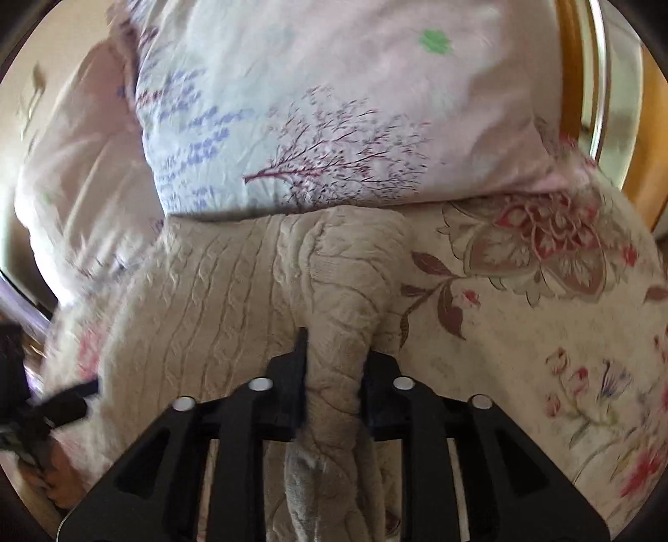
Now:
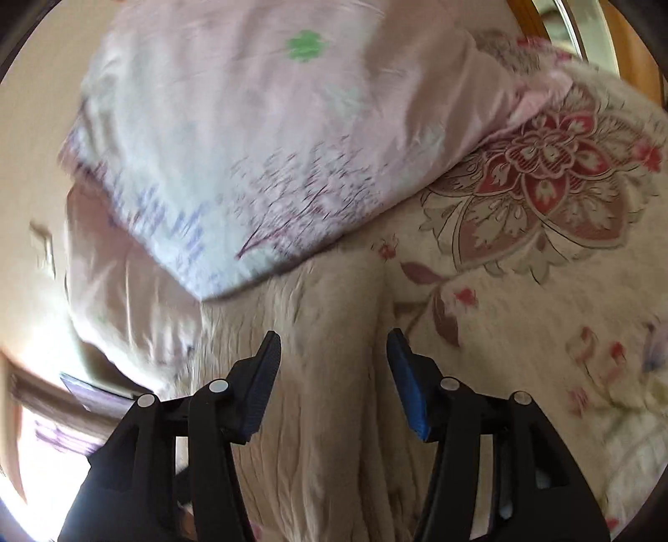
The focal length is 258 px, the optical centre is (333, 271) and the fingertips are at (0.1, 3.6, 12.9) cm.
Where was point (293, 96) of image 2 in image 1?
[405, 69]
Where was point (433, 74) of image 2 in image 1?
[506, 121]
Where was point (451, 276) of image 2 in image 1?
[460, 276]
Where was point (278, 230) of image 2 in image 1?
[312, 170]
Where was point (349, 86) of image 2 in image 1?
[452, 90]
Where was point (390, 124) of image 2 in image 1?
[463, 135]
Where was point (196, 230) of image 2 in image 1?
[218, 134]
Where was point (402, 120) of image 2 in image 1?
[474, 138]
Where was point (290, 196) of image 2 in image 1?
[346, 144]
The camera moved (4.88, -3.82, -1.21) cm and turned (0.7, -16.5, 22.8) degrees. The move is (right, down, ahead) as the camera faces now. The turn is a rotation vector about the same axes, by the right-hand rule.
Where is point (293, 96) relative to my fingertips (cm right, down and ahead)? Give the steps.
In image 1: (405, 69)
Lens distortion: significant, but it mostly cancels in the depth
Without the rotation = (405, 69) rotated by (-0.7, 16.5, -22.8) degrees = (396, 30)
Disparity in x = 396 - 293 = 103 px
Pixels from centre = 396 - 333 = 63 px
Depth = (focal length * move right - pixels from centre * move ahead) / disparity = (258 * 4.88 - 63 * (-1.21)) / 103 = (1259.04 - (-76.23)) / 103 = 1335.27 / 103 = 13.0 cm
Right of the camera ~ -2.4 cm
Down from the camera ~ -10.7 cm
From the fingertips = (right, down, depth) - fingertips = (-2.4, -10.7, 13.0) - (0.1, 3.6, 12.9) = (-2.5, -14.3, 0.1) cm
Would closing now pinch that exact spot? no
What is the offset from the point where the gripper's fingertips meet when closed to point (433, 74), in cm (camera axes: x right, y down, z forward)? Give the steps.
In image 1: (506, 121)
Lens distortion: too large to triangulate
Estimated depth ~ 11.8 cm
Right of the camera ~ 6.3 cm
Down from the camera ~ -12.4 cm
From the fingertips = (right, down, depth) - fingertips = (6.3, -12.4, 11.8) - (0.1, 3.6, 12.9) = (6.2, -16.0, -1.1) cm
Would closing now pinch that exact spot? no
